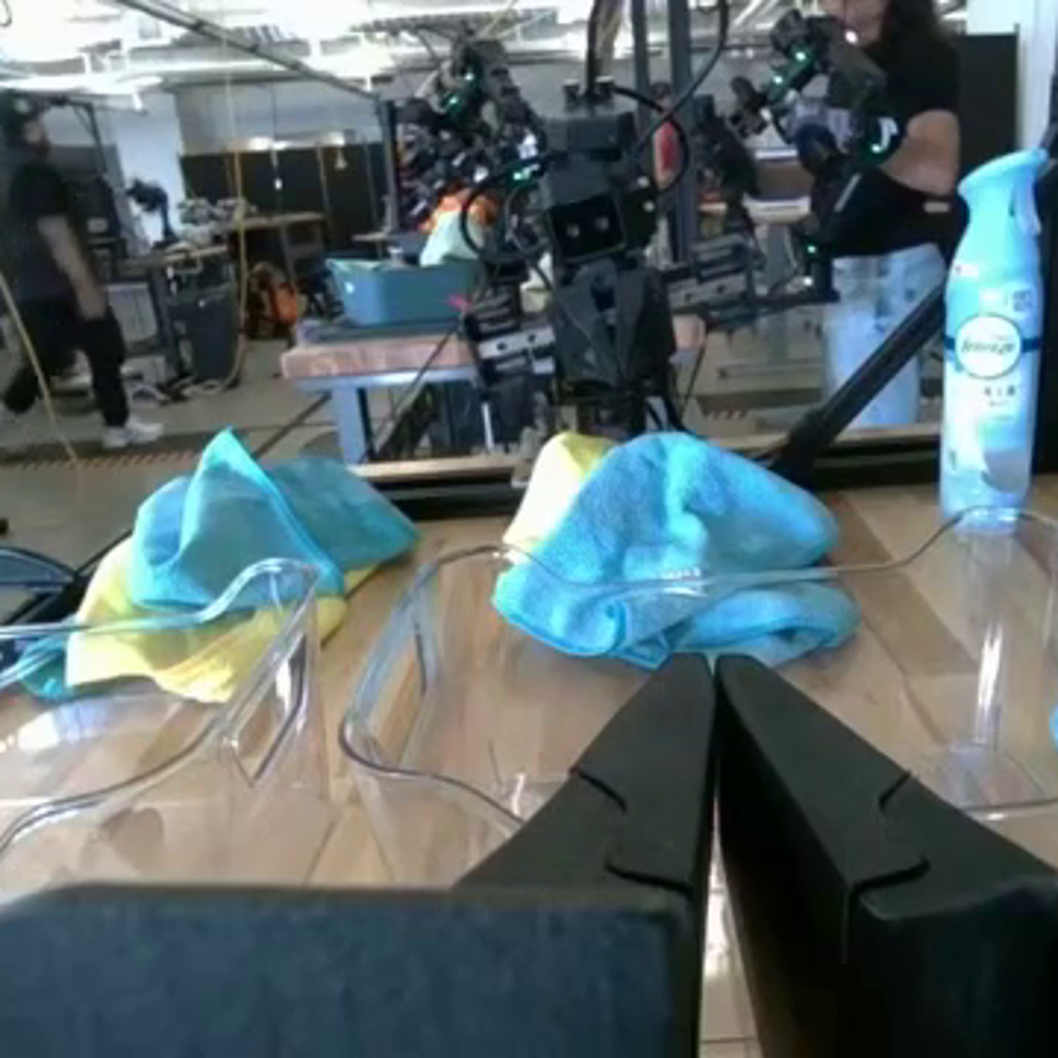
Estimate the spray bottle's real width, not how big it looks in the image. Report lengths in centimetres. about 5.6 cm
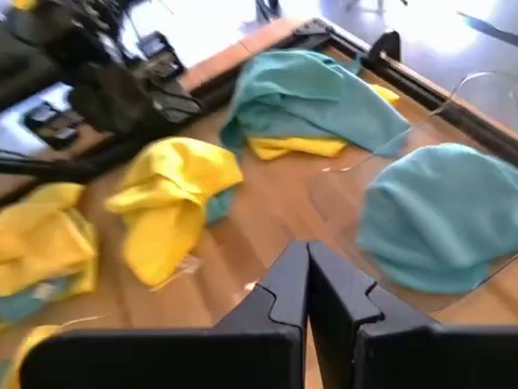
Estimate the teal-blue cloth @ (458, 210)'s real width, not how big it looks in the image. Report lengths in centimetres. about 17.0 cm
